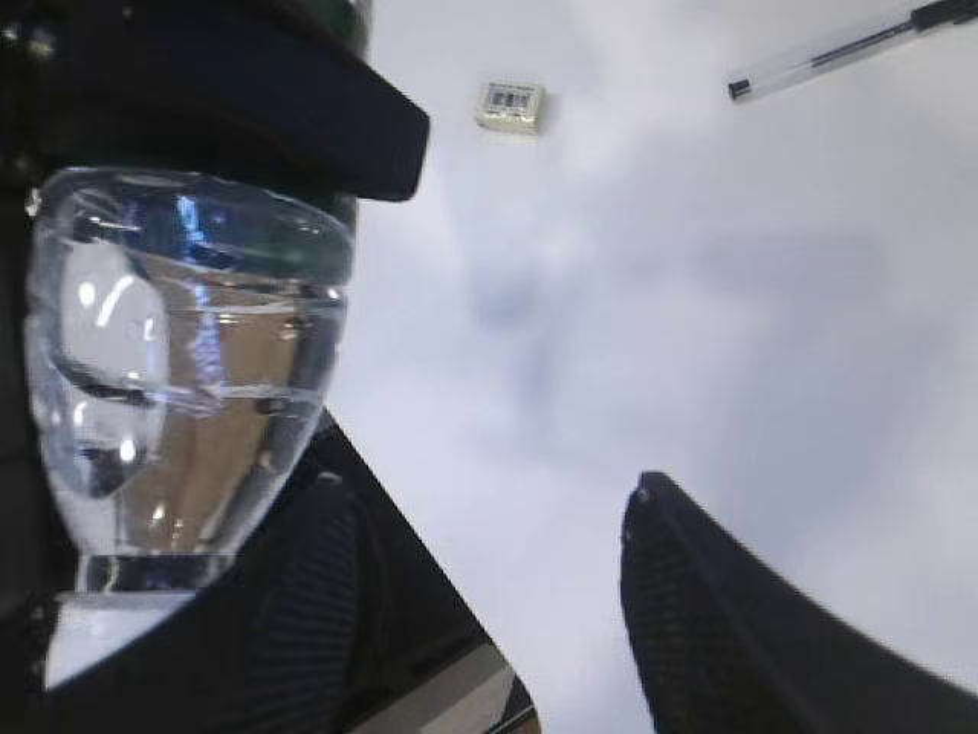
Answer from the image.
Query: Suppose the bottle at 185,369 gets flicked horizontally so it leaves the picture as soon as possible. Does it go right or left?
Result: left
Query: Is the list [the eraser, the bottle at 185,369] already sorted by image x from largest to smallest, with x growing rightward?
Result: yes
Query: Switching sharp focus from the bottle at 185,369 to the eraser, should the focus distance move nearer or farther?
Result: farther
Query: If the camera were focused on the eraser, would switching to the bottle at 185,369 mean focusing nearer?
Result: yes
